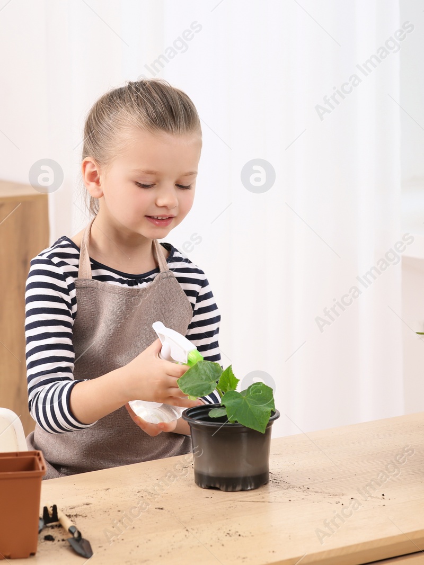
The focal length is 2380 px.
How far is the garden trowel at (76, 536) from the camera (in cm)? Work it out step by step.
Opposite edges: (39, 519), (92, 550)
Physical size ≈ 7.7 cm
Size in pixels = √((92 − 39)² + (550 − 519)²) = 61 px
Depth = focal length × physical size / size in pixels = 2380 × 7.7 / 61 = 300.4 cm
